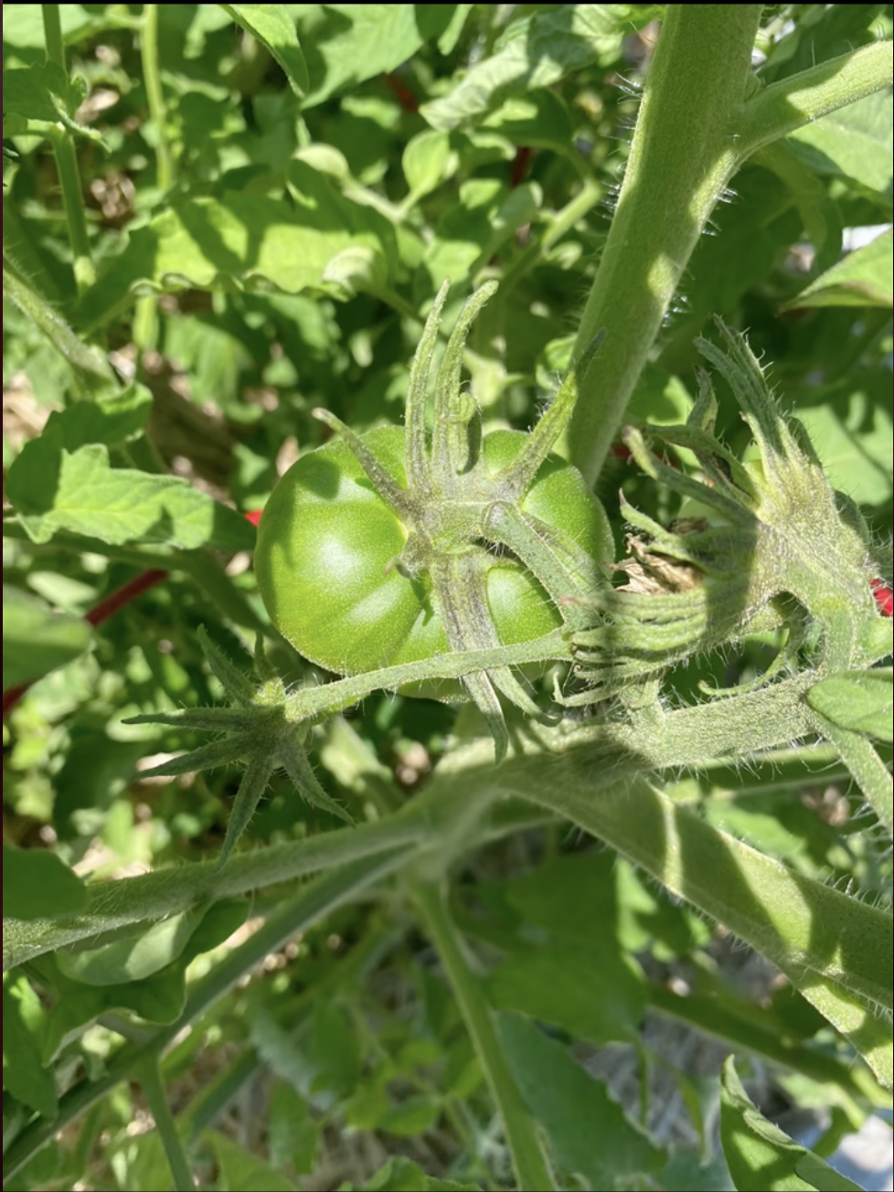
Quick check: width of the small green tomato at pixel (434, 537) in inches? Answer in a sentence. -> The width of the small green tomato at pixel (434, 537) is 2.0 inches.
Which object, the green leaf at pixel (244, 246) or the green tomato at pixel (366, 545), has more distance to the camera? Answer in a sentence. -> Between the green leaf at pixel (244, 246) and the green tomato at pixel (366, 545), the object deeper in the scene is the green leaf.
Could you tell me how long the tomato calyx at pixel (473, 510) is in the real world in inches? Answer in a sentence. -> Taking its longest dimension, the tomato calyx at pixel (473, 510) measures about 2.7 inches.
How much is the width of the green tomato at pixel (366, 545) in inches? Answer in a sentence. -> The green tomato at pixel (366, 545) is approximately 2.1 inches in width.
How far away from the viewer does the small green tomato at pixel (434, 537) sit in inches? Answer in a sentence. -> The camera is separated from the small green tomato at pixel (434, 537) by 10.1 inches.
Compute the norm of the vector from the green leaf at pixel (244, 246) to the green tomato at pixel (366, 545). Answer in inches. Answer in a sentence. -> Taking depth into account, the green leaf at pixel (244, 246) and the green tomato at pixel (366, 545) are 3.8 inches apart.
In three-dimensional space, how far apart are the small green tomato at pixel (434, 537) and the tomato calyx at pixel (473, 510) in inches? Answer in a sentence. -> A string stretched from the small green tomato at pixel (434, 537) to the tomato calyx at pixel (473, 510) would measure 0.3 inches.
